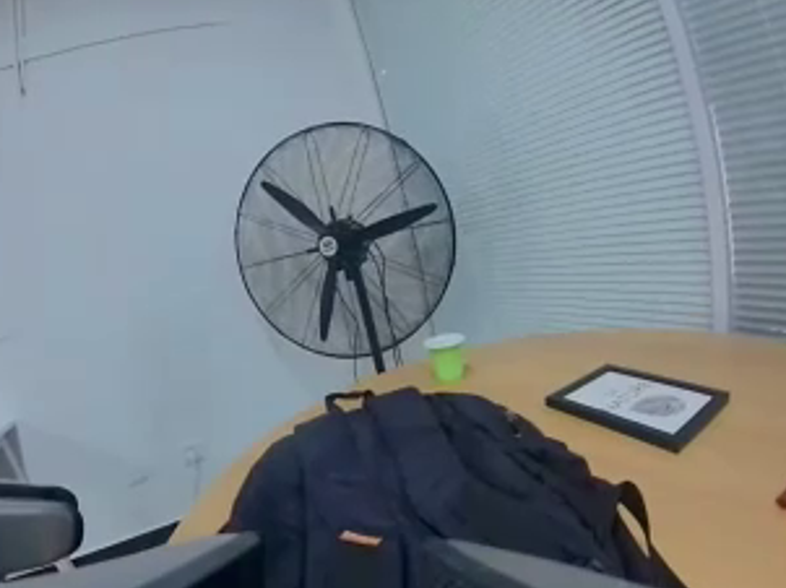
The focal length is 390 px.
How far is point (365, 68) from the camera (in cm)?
140.1
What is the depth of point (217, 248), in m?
1.500
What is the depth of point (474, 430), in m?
0.411
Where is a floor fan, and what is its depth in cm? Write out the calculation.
Location: (344, 217)
Endpoints: (308, 349), (381, 130)
Size in the image = √((381 − 308)² + (349 − 130)²) = 231 px
Actual size ≈ 75.9 cm
Depth = focal length × actual size ÷ size in the image = 390 × 75.9 ÷ 231 = 128.1 cm
